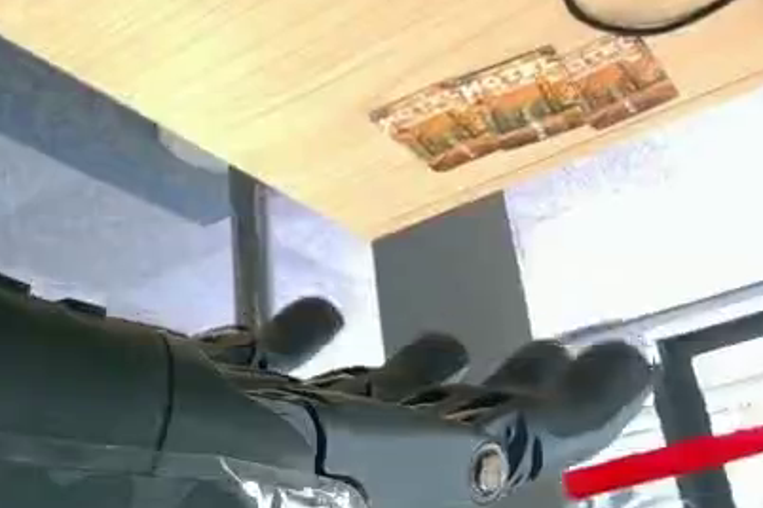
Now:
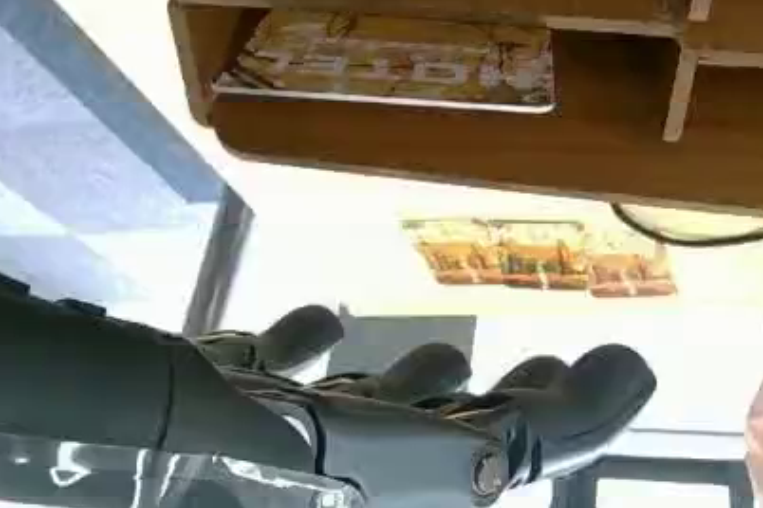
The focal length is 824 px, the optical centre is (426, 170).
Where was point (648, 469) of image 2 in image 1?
[734, 331]
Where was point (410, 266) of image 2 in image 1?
[403, 161]
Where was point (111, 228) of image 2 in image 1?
[141, 276]
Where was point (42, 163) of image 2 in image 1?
[52, 236]
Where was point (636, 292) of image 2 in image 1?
[636, 109]
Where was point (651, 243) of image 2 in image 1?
[630, 42]
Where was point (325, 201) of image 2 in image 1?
[284, 119]
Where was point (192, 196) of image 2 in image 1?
[205, 217]
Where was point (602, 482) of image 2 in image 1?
[695, 360]
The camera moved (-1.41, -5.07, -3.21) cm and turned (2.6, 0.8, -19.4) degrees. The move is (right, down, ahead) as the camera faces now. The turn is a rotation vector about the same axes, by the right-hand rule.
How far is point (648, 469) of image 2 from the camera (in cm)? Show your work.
Same point in image 1: (734, 331)
Lens distortion: small
Without the rotation = (734, 331) rotated by (-2.6, -0.8, 19.4) degrees = (647, 461)
Parallax in y = 461 - 469 = -8 px, too small to triangulate
Depth by eye ~ 328.4 cm
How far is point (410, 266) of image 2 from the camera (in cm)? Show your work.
Same point in image 1: (403, 161)
Lens distortion: small
Without the rotation = (403, 161) rotated by (-2.6, -0.8, 19.4) degrees = (390, 189)
Parallax in y = 189 - 266 = -77 px
Pixels from centre = 189 - 170 = 19 px
Depth = (focal length * move down - pixels from centre * move ahead) / parallax = (824 * (-5.07) - 19 * (-3.21)) / (-77) = (-4177.68 - (-60.99)) / (-77) = -4116.69 / (-77) = 53.5 cm
